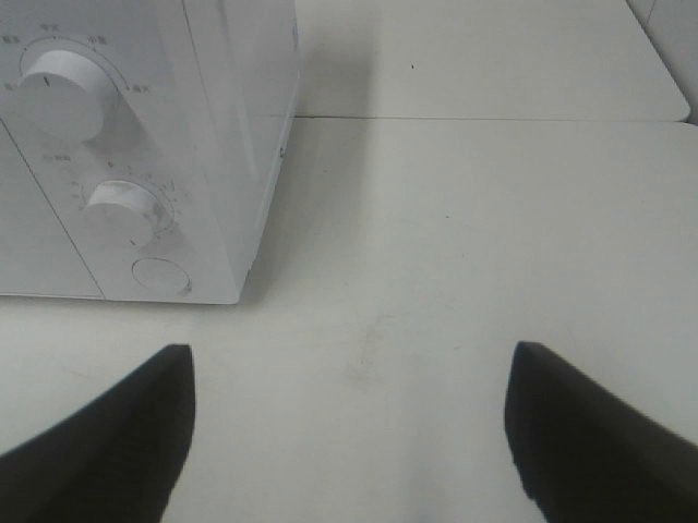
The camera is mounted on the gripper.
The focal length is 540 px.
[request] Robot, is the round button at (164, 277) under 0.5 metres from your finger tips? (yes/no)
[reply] yes
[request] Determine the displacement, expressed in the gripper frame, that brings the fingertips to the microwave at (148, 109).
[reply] 0.091 metres to the left, 0.038 metres up and 0.162 metres forward
